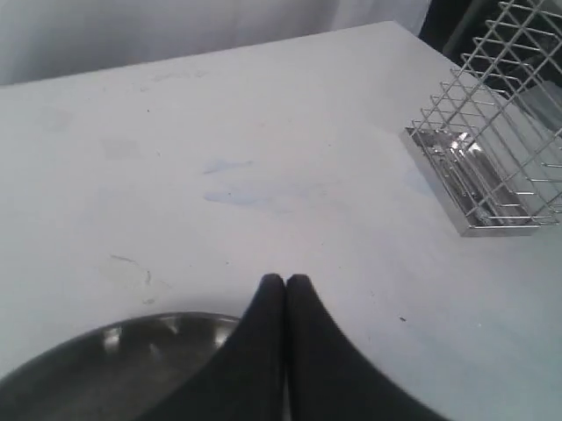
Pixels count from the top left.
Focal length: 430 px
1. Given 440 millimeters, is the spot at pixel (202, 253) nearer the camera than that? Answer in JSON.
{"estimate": true}
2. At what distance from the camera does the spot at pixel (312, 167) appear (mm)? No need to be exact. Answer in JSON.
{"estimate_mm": 431}
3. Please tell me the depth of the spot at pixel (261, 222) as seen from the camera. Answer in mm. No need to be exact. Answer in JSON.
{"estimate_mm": 362}
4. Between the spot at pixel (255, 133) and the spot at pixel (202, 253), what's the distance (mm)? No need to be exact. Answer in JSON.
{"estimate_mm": 166}
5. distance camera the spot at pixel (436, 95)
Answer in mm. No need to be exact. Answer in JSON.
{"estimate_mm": 625}
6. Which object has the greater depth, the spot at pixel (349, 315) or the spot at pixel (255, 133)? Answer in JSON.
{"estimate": "spot at pixel (255, 133)"}
